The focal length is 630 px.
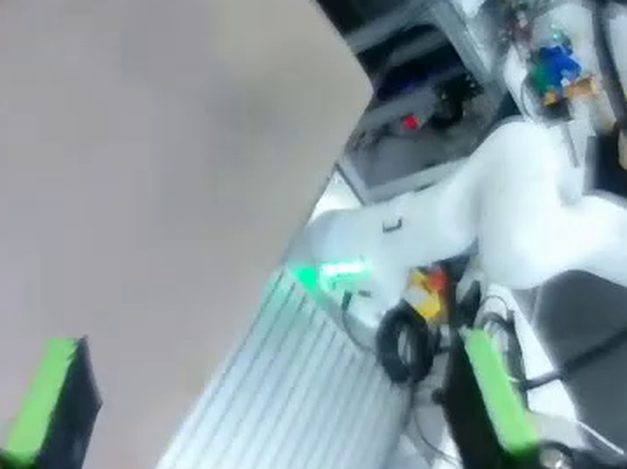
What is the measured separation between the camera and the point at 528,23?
2135 mm

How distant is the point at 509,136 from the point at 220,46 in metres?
0.421

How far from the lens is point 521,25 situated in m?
2.090

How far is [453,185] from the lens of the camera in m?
0.911

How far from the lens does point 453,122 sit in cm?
293.5

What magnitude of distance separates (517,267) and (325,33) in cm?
45.7

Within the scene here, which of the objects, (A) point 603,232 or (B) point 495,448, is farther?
(A) point 603,232

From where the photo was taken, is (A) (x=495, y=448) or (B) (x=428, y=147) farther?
(B) (x=428, y=147)

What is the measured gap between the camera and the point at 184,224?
0.667 meters

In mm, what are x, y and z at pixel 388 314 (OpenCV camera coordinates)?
(134, 143, 1116)

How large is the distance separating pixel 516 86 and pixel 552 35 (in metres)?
0.515

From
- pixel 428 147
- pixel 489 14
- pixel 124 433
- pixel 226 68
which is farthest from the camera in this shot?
pixel 428 147

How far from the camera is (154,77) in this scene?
67.7cm

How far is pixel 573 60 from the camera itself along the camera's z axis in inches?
73.83

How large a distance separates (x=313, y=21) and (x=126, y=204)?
1.563 ft

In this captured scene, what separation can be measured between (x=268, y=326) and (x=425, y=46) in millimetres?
1897

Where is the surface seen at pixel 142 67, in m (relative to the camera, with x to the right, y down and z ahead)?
(-0.189, -0.185, 0.666)

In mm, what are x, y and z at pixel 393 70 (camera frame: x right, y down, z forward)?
(337, -669, 2535)

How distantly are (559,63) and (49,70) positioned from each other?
1725 millimetres

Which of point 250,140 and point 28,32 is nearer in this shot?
point 28,32

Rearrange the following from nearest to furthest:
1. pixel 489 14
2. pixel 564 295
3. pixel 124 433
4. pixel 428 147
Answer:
1. pixel 124 433
2. pixel 489 14
3. pixel 428 147
4. pixel 564 295

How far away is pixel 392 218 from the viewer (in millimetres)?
955

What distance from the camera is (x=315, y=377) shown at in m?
0.982
